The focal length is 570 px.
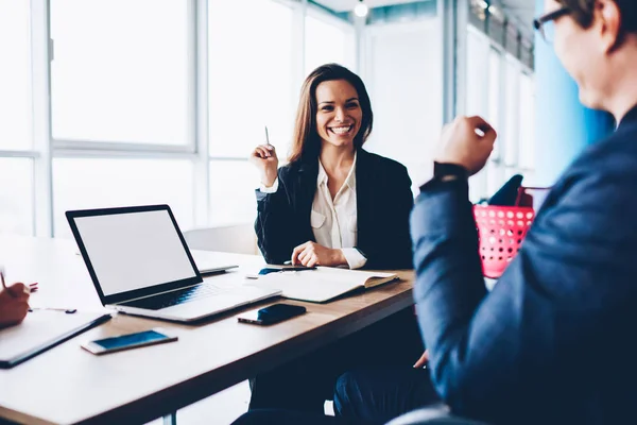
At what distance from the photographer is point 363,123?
2229 mm

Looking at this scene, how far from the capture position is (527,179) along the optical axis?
10.1m

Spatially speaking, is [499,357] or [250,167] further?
[250,167]

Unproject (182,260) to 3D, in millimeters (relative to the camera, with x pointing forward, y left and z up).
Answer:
(1330, 318, -113)

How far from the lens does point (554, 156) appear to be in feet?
9.45

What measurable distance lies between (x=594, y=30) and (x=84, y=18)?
3.44m

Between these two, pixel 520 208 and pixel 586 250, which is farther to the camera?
pixel 520 208

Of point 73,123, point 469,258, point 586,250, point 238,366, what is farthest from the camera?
point 73,123

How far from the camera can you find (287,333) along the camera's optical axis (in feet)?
3.18

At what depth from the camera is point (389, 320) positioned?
1.70 metres

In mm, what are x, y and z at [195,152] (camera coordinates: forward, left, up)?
(4293, 922, 451)

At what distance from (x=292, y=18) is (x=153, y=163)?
227 cm

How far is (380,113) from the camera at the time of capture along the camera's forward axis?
6676 millimetres

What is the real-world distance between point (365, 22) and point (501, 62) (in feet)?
8.93

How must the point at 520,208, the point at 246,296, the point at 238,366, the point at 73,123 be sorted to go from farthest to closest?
1. the point at 73,123
2. the point at 520,208
3. the point at 246,296
4. the point at 238,366

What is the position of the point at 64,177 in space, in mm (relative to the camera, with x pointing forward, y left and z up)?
(3379, 1505, 204)

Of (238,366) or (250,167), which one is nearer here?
(238,366)

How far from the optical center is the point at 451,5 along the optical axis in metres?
6.26

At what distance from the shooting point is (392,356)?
5.61 ft

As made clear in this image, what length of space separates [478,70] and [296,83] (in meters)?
3.26

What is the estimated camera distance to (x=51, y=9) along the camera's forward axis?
3186 mm

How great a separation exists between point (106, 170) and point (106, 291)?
275 cm

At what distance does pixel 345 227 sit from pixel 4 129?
2.11 metres
